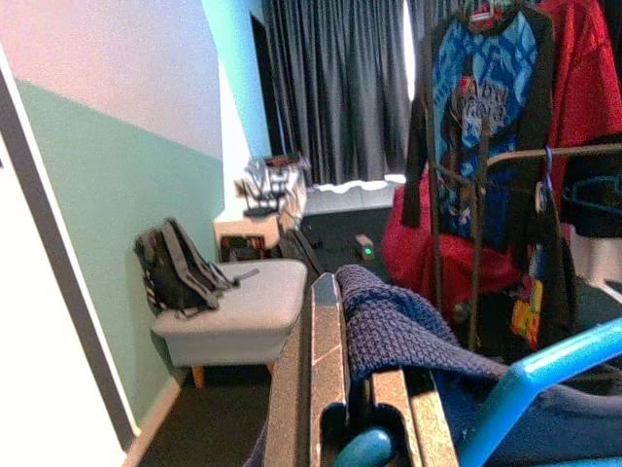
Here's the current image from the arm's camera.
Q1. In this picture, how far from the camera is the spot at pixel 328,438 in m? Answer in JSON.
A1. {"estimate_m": 0.061}

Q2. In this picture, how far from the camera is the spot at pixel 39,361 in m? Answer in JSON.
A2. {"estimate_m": 0.886}

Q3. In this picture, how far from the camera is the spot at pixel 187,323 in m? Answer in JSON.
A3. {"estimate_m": 1.284}

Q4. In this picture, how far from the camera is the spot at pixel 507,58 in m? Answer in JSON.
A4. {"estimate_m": 0.894}

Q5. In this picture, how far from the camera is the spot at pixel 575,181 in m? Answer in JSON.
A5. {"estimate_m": 0.909}

